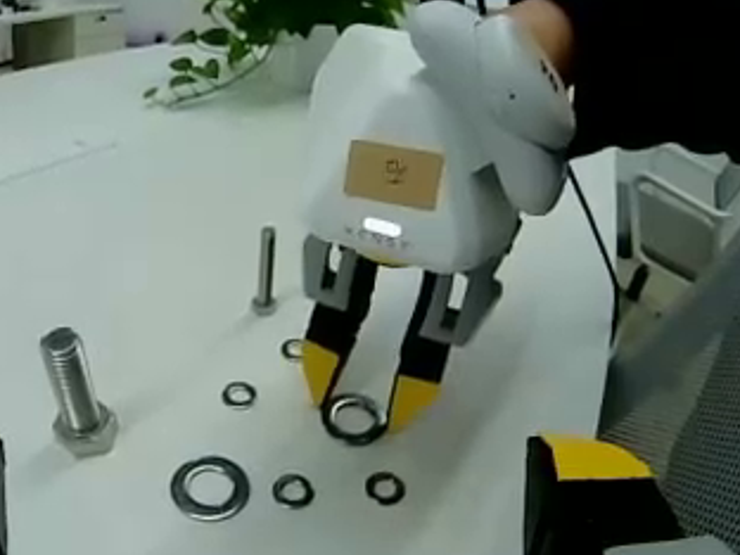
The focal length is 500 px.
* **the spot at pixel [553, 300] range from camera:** 39.9cm.
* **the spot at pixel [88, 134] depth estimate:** 56.1cm.
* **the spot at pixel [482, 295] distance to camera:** 20.7cm.
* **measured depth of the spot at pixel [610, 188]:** 66.8cm.
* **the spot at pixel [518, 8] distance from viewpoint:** 20.1cm.
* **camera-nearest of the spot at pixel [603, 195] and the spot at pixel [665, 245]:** The spot at pixel [603, 195].
